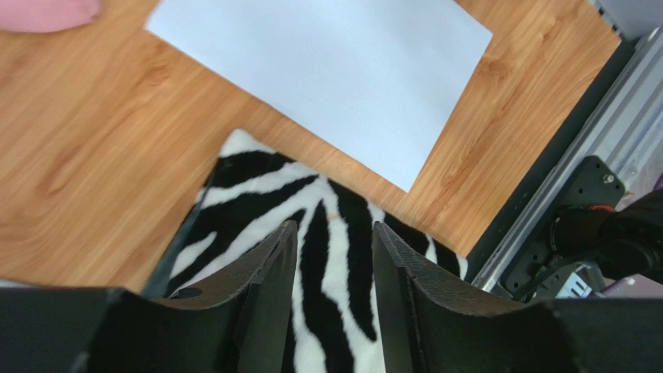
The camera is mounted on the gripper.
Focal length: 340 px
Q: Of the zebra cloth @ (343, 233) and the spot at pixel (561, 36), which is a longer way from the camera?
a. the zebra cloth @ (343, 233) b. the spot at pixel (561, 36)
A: b. the spot at pixel (561, 36)
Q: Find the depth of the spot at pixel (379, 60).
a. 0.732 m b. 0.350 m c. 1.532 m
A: b. 0.350 m
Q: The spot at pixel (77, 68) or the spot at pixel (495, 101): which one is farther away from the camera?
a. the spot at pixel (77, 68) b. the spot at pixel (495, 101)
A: b. the spot at pixel (495, 101)
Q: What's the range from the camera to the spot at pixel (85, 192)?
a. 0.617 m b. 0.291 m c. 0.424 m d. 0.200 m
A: b. 0.291 m
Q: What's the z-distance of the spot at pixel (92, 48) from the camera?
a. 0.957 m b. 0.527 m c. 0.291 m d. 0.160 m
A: c. 0.291 m
